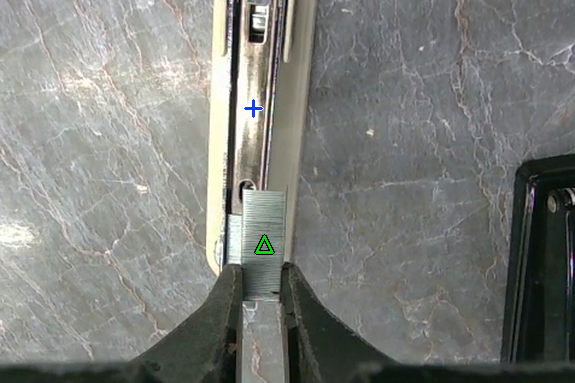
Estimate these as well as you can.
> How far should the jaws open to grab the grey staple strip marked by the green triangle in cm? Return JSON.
{"estimate_cm": 1.3}
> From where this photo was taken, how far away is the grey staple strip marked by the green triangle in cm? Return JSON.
{"estimate_cm": 14.1}
